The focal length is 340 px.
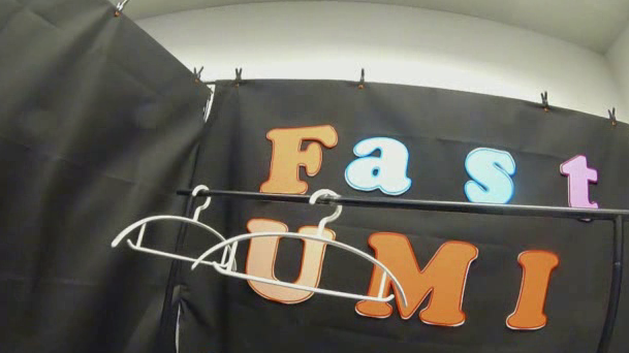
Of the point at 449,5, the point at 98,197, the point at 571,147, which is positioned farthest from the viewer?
the point at 449,5

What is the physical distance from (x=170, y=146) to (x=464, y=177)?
0.918 m

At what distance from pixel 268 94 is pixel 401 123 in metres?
0.486

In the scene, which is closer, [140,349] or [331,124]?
[140,349]

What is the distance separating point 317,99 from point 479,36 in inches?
53.22

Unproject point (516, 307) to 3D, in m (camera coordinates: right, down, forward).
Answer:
(0.585, 0.403, 0.743)

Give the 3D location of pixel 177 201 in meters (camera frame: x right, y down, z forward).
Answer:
(-0.450, 0.087, 1.013)

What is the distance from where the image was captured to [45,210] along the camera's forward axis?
1.781ft

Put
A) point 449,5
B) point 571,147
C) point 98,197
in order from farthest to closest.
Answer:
point 449,5
point 571,147
point 98,197

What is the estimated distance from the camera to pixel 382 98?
1.061 m

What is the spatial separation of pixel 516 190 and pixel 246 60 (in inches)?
49.23

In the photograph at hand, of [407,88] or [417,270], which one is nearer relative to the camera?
[417,270]

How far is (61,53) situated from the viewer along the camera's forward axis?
56.7 centimetres

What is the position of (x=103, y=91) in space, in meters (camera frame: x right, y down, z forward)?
(-0.552, -0.273, 0.723)

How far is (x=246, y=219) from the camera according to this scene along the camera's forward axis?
99.2 cm

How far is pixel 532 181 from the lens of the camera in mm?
899

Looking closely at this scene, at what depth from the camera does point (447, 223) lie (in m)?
0.863

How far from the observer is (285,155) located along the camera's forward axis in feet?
3.412

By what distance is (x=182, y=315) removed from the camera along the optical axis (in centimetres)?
92.6

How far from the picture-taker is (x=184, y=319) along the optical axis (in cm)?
92.2

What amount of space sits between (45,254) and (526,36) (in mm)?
2504

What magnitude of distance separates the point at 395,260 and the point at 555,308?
553 mm
